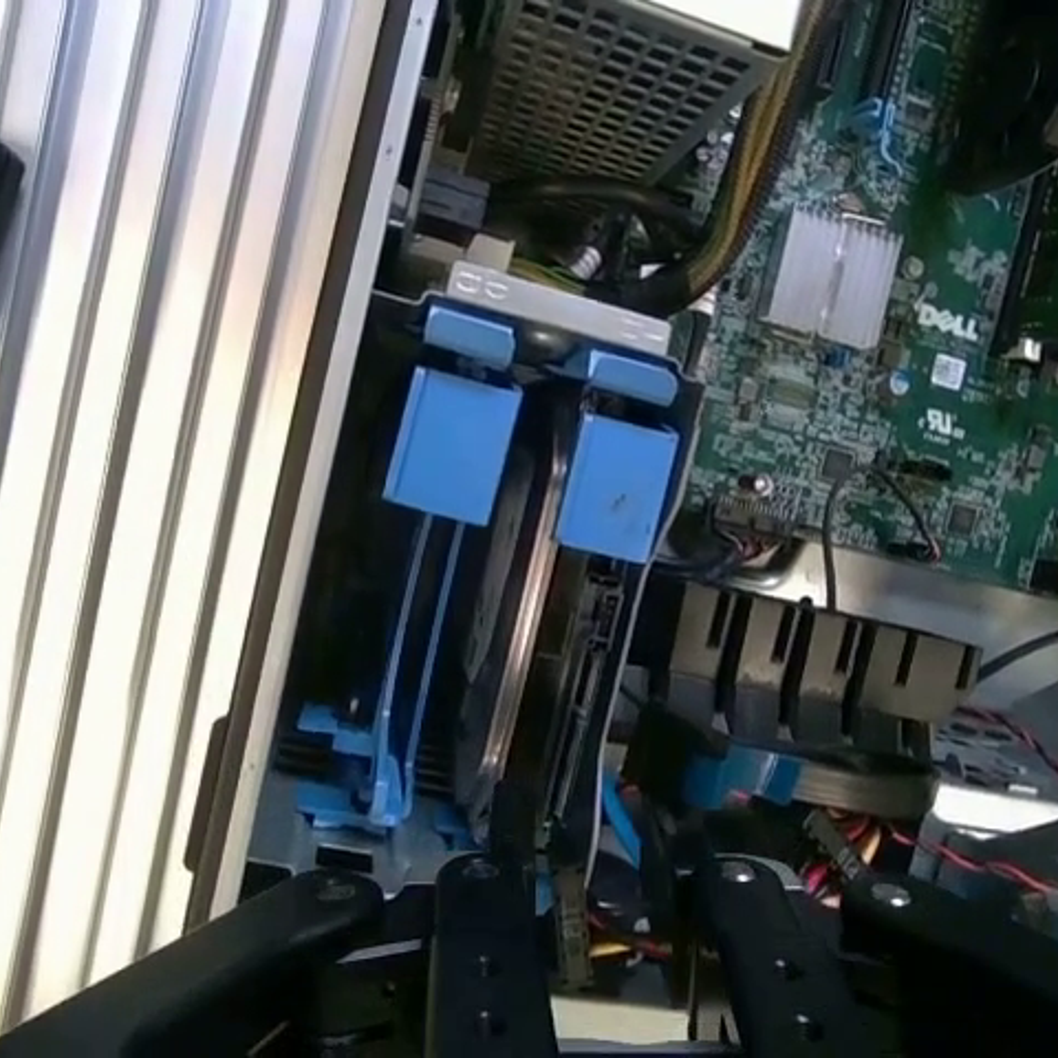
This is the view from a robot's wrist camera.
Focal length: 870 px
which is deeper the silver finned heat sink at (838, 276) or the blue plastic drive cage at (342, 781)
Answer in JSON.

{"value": "silver finned heat sink"}

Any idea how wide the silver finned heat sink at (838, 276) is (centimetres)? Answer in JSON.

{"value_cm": 4.7}

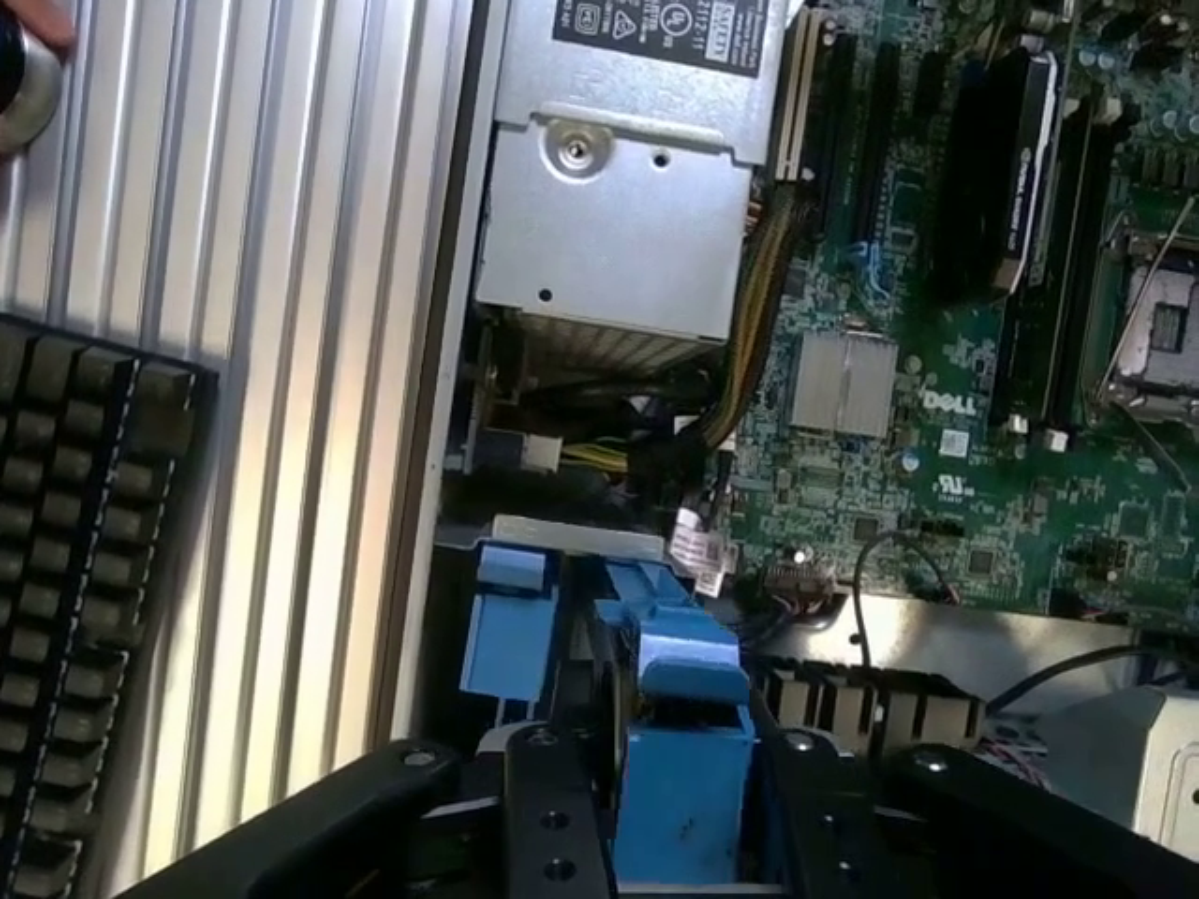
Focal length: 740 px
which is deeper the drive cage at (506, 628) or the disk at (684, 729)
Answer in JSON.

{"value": "drive cage"}

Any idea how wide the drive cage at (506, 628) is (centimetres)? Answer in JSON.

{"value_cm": 2.2}

